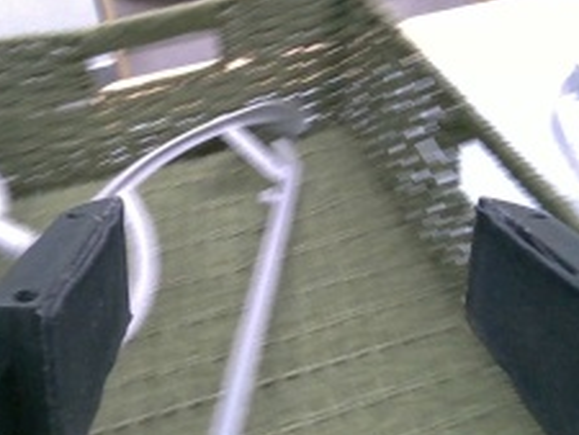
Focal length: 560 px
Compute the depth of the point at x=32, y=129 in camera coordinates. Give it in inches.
13.4 inches
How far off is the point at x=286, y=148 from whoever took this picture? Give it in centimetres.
38.0 centimetres
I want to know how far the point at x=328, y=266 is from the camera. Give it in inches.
13.1 inches
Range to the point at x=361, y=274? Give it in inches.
12.9 inches
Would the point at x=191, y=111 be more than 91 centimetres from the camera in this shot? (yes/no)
no
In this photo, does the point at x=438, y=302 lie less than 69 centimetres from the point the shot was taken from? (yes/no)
yes
